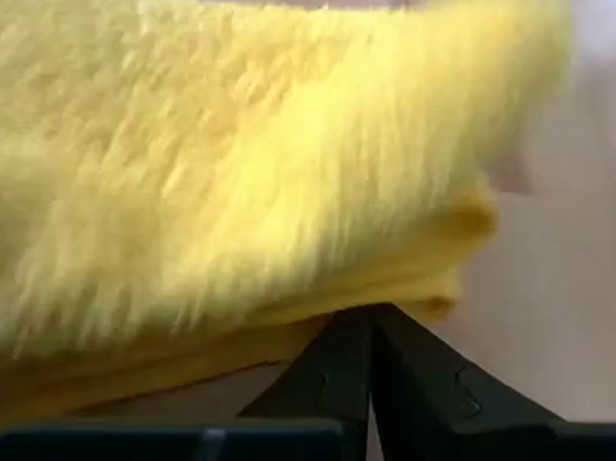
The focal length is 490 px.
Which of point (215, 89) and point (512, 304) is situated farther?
point (512, 304)

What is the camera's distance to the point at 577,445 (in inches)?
1.32

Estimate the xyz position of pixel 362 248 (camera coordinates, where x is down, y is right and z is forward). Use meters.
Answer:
(0.004, 0.011, 0.098)

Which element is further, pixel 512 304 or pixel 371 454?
pixel 512 304

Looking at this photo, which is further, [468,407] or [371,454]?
[371,454]

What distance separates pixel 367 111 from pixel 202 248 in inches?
1.75

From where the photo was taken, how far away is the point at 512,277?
13.5cm

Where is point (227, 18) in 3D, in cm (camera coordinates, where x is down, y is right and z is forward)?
(-4.7, -1.8, 11.1)

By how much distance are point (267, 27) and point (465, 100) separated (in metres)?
0.047

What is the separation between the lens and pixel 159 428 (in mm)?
34

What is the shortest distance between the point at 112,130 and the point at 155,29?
2.6 centimetres

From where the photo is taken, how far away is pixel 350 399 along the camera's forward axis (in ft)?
0.202

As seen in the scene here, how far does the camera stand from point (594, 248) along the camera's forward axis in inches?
5.93

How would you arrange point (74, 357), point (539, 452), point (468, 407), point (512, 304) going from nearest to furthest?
point (539, 452) → point (468, 407) → point (74, 357) → point (512, 304)

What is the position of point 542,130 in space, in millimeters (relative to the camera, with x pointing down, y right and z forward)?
(-34, 81, 165)

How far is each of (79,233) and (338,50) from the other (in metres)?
0.069

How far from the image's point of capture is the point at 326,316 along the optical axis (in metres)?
0.102

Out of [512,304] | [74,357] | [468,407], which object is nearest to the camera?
[468,407]

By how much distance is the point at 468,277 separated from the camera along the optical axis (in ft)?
0.427

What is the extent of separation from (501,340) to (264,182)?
76 mm

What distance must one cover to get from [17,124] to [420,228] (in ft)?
0.264

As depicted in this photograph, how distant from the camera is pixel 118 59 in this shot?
102mm

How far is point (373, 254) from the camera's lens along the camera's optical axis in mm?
101
